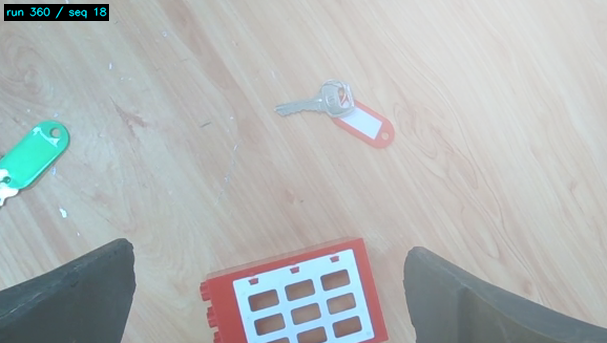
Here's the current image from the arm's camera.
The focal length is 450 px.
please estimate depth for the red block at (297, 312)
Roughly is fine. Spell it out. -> twenty-six centimetres
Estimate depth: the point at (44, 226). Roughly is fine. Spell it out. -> twenty-seven centimetres
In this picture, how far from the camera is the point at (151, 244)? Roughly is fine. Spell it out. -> twenty-eight centimetres
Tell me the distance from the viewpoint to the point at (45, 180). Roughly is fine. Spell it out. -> twenty-seven centimetres
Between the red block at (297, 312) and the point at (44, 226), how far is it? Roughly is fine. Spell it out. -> sixteen centimetres
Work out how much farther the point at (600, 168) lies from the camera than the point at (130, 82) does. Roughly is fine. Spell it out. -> six centimetres
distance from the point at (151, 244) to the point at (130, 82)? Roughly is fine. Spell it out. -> ten centimetres
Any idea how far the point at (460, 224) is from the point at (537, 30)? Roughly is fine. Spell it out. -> sixteen centimetres
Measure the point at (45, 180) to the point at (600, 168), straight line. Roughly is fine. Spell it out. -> thirty-nine centimetres
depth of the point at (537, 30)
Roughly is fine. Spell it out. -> thirty-five centimetres
